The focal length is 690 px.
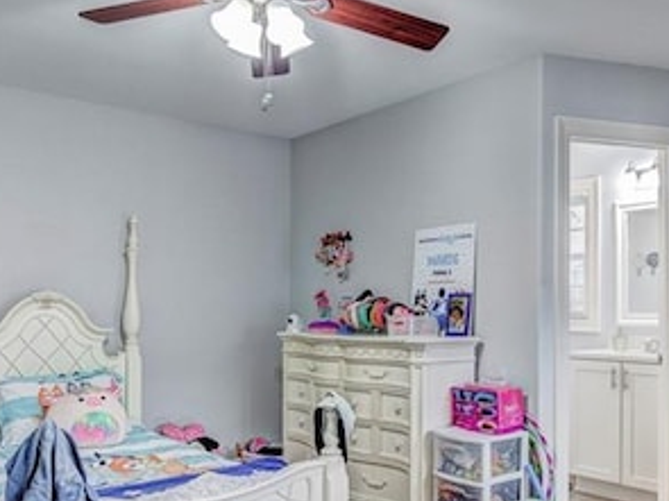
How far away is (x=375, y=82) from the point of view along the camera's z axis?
159 inches

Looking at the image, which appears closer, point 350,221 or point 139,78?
point 139,78

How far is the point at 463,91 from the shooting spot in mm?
3967

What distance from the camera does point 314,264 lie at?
200 inches

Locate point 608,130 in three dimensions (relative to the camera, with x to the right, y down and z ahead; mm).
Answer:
(1459, -630, 3636)

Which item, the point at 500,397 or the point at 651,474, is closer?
the point at 500,397

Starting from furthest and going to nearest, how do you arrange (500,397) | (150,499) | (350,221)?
(350,221) > (500,397) > (150,499)

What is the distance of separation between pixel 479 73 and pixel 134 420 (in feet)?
9.51

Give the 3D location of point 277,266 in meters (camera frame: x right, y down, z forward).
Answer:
(-0.42, 0.13, 5.29)

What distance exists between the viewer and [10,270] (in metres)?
4.16

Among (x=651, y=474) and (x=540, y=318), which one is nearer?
(x=540, y=318)

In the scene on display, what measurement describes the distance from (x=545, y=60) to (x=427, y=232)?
117 cm

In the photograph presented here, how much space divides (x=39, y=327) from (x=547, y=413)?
9.58 feet

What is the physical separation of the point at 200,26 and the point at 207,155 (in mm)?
1760

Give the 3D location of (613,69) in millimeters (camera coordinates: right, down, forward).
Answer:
(1494, -961, 3682)

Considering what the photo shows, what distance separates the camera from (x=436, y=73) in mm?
3868

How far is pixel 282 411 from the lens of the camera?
192 inches

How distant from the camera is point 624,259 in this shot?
16.0ft

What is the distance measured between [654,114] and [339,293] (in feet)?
7.50

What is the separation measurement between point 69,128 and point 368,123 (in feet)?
6.20

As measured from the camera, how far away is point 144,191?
4.68m

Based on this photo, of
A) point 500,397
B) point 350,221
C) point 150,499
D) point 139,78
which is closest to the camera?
point 150,499

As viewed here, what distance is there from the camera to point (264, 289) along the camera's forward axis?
17.0 ft
